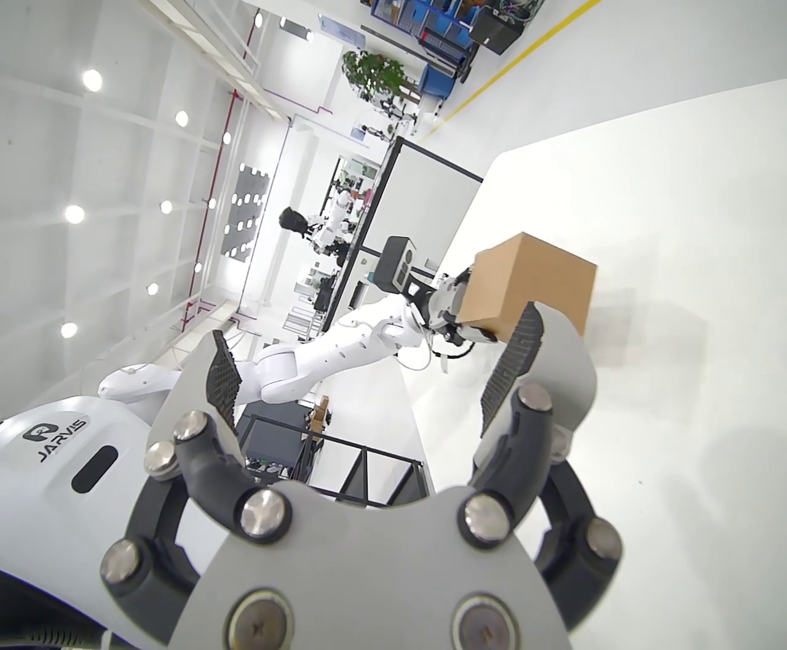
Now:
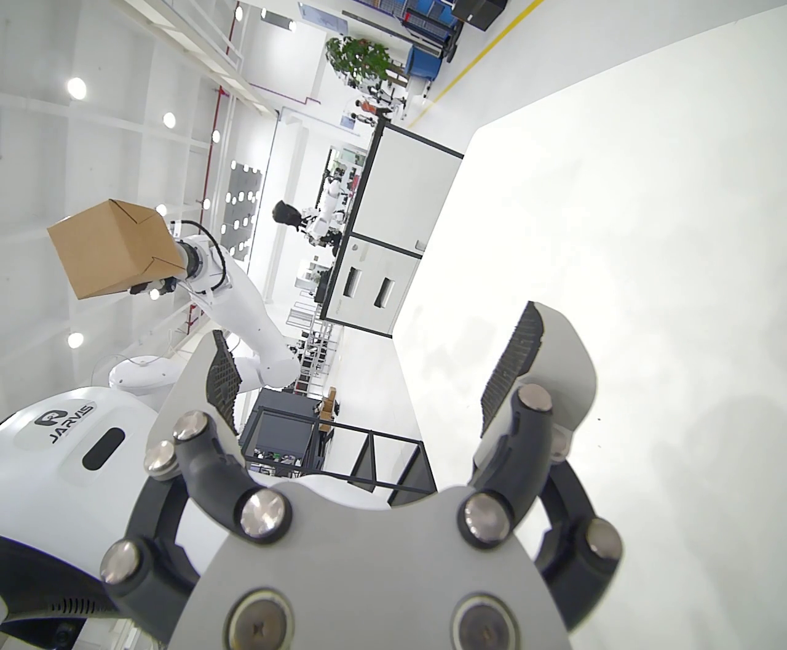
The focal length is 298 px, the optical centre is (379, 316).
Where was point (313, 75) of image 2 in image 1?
[327, 85]
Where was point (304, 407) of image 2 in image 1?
[294, 416]
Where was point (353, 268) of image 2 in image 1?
[360, 282]
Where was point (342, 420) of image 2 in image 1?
[333, 433]
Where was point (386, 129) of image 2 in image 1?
[404, 146]
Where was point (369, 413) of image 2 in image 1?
[362, 426]
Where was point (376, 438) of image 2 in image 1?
[369, 454]
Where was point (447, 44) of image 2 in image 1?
[461, 65]
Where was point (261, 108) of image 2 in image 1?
[273, 114]
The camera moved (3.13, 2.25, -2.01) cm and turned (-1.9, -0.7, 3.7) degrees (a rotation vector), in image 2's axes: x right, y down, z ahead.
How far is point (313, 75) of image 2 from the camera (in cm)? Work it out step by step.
Same point in image 1: (327, 85)
Lens distortion: too large to triangulate
Depth by eye: about 526.3 cm
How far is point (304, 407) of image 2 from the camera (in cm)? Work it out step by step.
Same point in image 1: (294, 416)
Lens distortion: small
Corrected for the turn = (294, 416) rotated by (1.9, 0.7, -3.7) degrees = (305, 410)
Shift in y = 410 - 407 = 3 px, too small to triangulate
Depth by eye: about 492.9 cm
